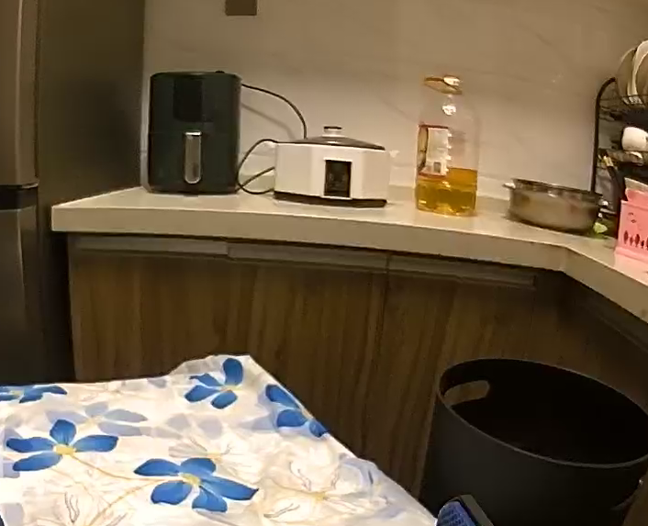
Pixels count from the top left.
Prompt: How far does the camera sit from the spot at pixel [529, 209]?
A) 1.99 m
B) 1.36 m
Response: B)

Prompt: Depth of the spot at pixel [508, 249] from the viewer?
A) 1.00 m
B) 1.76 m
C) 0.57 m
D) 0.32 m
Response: A)

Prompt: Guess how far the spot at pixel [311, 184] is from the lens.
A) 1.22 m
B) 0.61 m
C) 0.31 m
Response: A)

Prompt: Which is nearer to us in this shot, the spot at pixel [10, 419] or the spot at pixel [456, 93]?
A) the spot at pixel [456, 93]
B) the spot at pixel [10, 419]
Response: B)

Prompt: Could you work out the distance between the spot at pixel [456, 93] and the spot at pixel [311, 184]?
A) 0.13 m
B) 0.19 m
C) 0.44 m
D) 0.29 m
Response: C)

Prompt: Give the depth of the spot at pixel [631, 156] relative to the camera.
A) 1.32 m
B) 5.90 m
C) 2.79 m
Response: A)

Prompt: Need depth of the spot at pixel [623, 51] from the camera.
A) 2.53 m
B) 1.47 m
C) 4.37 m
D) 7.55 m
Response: B)

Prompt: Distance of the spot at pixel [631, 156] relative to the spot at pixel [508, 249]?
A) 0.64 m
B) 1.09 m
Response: A)

